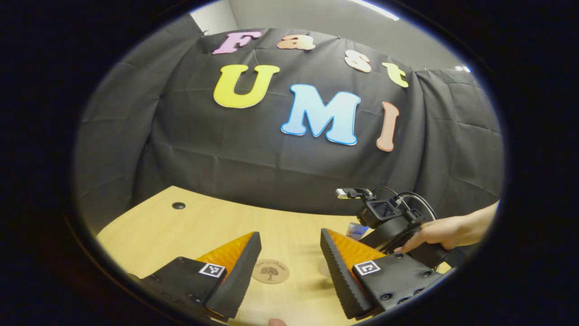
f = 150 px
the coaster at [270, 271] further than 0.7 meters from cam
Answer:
No.
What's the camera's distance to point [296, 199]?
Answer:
77.6 centimeters.
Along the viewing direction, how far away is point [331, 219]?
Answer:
68.2 centimeters.
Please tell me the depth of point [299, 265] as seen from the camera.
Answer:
35.0 centimeters.
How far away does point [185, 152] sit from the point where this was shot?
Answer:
68.4 centimeters.
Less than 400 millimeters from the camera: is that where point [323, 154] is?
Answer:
No.
